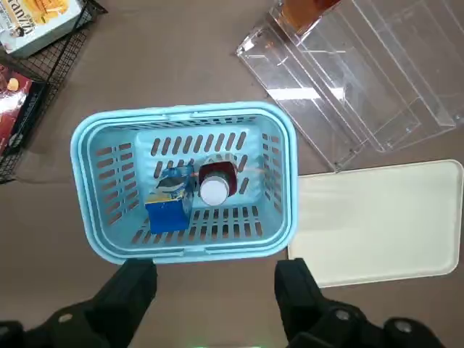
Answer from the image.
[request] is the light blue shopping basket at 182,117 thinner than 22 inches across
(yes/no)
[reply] Yes.
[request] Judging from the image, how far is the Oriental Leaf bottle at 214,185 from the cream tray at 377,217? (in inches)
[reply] 16.2 inches.
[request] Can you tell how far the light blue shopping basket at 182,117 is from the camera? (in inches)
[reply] 15.6 inches.
